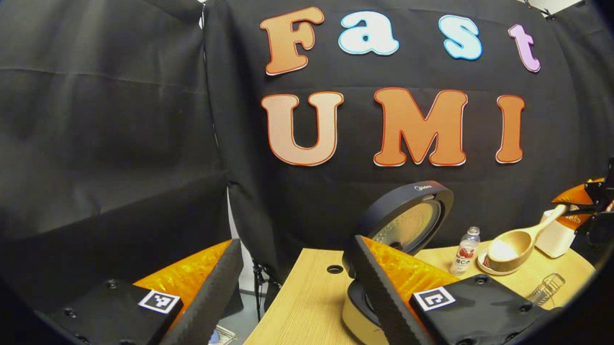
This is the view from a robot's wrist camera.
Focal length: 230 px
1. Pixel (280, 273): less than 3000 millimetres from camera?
yes
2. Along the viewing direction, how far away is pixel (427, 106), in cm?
Pixel (427, 106) appears at a camera distance of 71.6 centimetres.
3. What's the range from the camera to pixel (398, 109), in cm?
The depth of pixel (398, 109) is 74.0 centimetres.
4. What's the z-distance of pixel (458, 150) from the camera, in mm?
The depth of pixel (458, 150) is 724 millimetres.
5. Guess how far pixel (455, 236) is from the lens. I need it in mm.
The range from the camera to pixel (455, 236) is 792 millimetres.
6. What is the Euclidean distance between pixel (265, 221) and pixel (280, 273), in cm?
distance from pixel (265, 221) to pixel (280, 273) is roughly 37.9 centimetres
